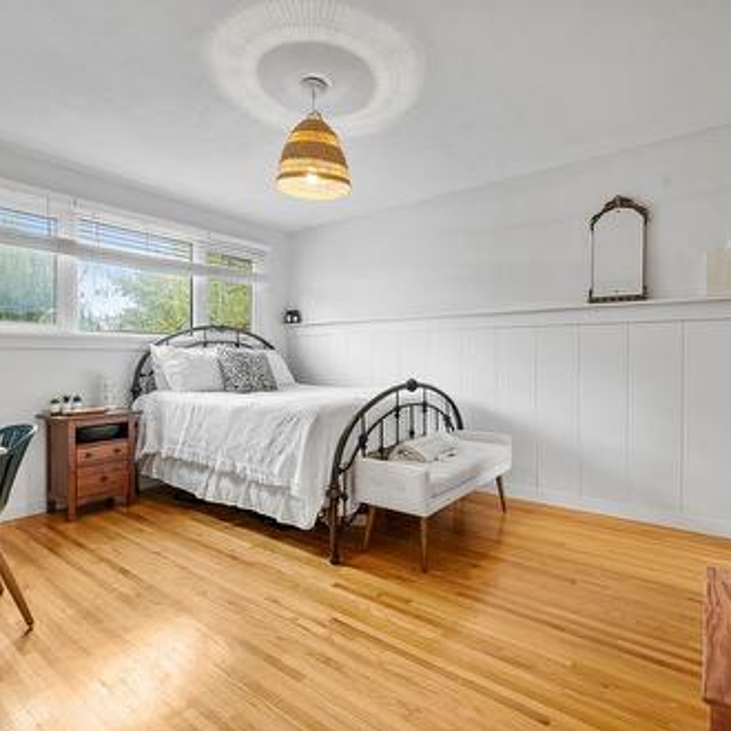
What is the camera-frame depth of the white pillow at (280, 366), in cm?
450.8
